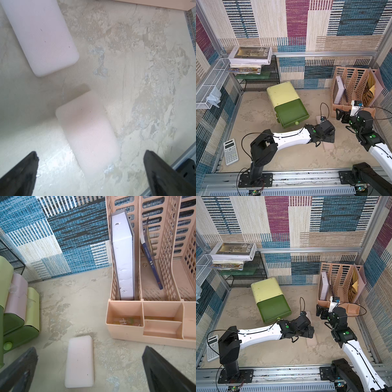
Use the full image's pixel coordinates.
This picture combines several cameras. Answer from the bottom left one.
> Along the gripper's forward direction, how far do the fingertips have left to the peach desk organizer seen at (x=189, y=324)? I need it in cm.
about 14.6 cm
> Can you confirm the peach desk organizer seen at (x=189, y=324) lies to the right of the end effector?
yes
